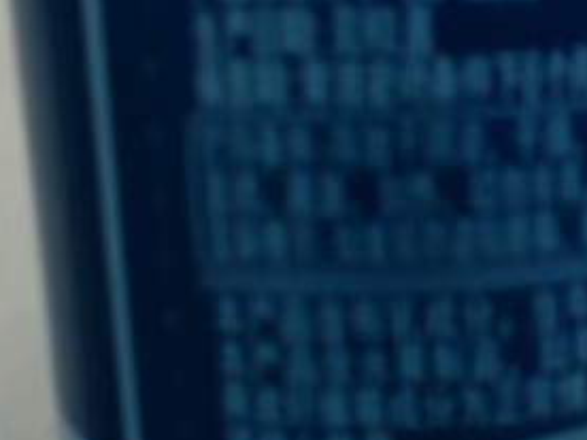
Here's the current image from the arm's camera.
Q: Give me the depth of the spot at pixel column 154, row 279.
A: about 7.0 cm
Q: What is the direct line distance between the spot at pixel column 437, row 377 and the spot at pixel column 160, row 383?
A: about 1.5 cm
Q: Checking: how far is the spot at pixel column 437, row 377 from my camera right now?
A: about 6.7 cm
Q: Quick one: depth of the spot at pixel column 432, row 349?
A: about 6.7 cm
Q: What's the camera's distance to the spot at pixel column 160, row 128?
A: about 6.9 cm
